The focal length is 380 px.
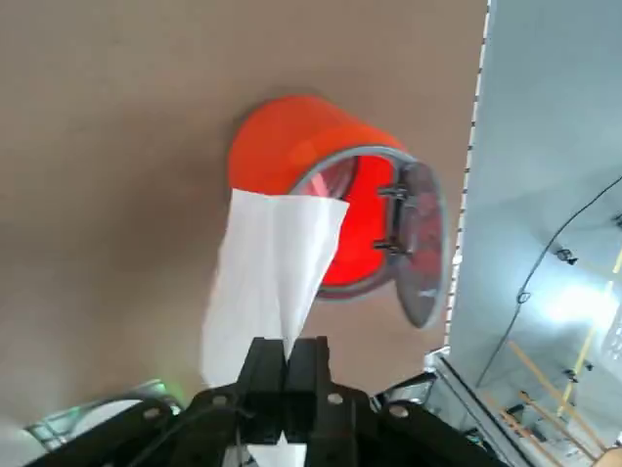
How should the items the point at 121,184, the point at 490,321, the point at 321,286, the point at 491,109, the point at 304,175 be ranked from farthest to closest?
1. the point at 490,321
2. the point at 491,109
3. the point at 121,184
4. the point at 321,286
5. the point at 304,175

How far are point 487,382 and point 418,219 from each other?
105.92 inches

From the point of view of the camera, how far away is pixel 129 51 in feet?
1.32

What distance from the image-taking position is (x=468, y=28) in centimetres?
51.9

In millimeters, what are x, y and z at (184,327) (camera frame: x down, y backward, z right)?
(147, -589, -198)

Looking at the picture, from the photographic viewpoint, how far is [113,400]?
60.3 centimetres

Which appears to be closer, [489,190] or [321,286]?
[321,286]

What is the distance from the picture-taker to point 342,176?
1.783 feet

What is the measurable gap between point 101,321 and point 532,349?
110.35 inches

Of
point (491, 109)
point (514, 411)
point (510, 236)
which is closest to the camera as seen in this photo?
point (491, 109)

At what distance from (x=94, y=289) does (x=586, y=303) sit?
9.750 ft

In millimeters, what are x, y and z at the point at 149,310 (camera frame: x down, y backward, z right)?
(114, -555, -238)

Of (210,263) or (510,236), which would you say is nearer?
(210,263)

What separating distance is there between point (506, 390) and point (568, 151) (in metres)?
1.80

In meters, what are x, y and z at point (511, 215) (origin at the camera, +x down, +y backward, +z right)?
(-0.088, -1.862, 0.998)

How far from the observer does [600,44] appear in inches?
61.84

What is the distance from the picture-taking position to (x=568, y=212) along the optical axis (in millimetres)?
2003

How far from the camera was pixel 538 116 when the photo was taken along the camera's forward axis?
64.21 inches

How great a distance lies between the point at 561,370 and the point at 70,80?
3534 millimetres

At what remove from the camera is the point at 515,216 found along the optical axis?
1.88 m

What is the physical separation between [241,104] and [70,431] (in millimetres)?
586

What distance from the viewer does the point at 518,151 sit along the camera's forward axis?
1683 mm

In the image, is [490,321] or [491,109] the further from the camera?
[490,321]
